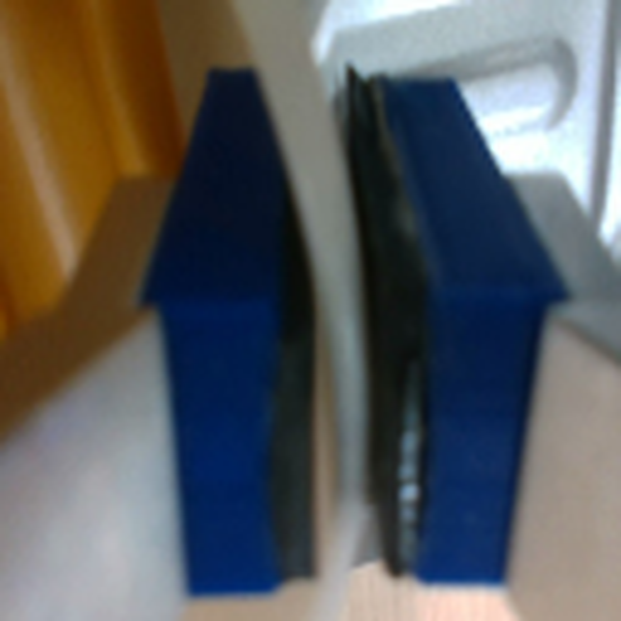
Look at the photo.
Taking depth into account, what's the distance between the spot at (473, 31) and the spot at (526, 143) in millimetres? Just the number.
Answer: 36
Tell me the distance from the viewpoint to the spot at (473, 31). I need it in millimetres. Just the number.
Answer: 197
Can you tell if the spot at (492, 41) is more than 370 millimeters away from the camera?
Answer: no
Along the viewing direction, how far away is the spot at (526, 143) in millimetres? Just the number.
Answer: 212
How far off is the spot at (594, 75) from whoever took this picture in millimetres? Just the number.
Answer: 206
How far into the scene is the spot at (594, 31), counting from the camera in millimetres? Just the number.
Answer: 201
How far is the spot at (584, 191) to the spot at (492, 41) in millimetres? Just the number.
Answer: 56
